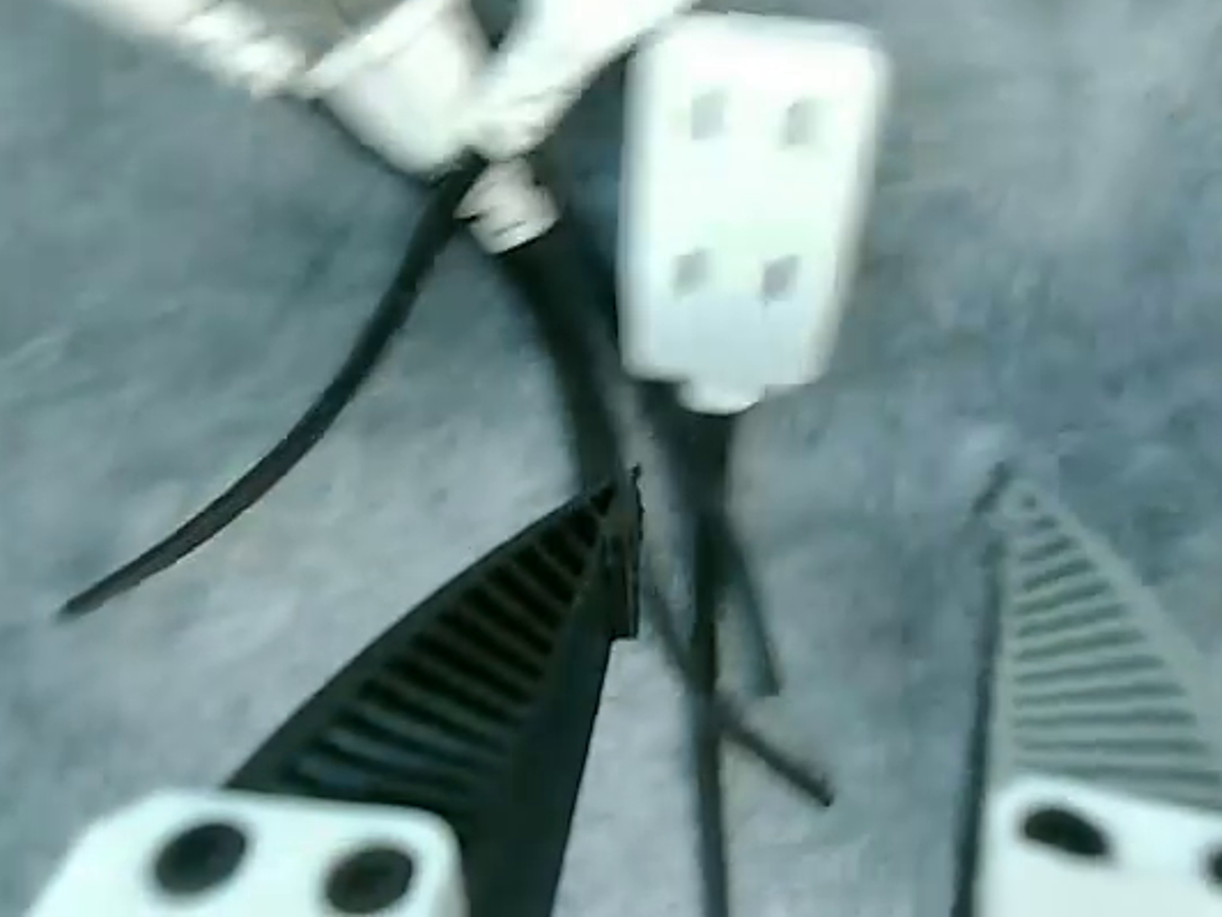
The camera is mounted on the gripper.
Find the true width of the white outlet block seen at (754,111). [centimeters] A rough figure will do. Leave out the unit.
4
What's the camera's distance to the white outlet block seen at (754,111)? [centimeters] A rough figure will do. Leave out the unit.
16
